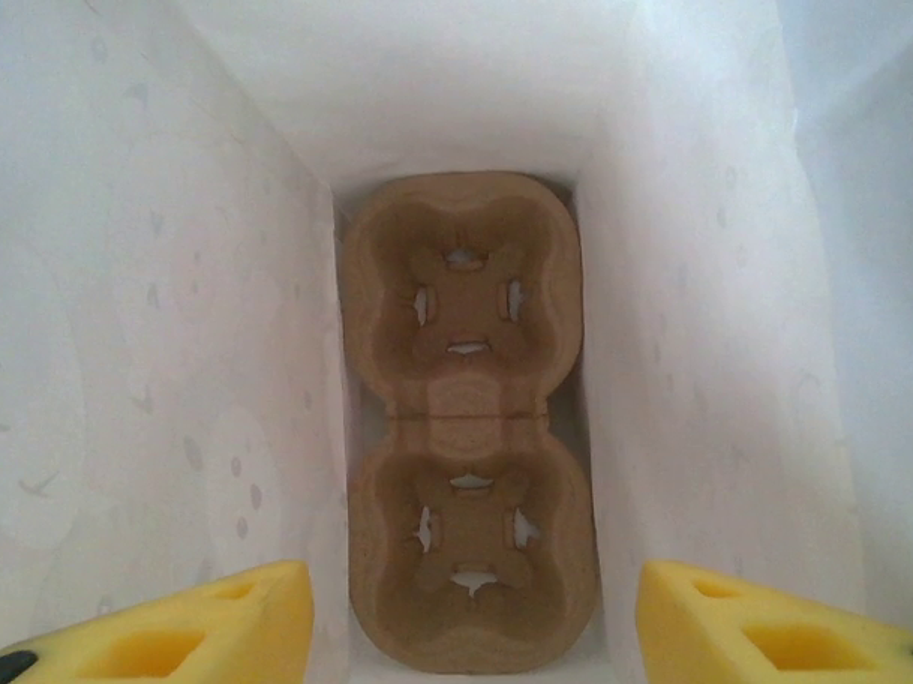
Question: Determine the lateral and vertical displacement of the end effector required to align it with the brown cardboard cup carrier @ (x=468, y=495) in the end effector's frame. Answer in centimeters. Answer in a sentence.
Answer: The in-plane displacement from the gripper axis to the brown cardboard cup carrier @ (x=468, y=495) amounts to 0.1 centimeters left and 11.2 centimeters down.

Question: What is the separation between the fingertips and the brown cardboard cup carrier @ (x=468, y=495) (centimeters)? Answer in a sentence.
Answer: The separation between the fingertips and the brown cardboard cup carrier @ (x=468, y=495) measures 20.1 centimeters.

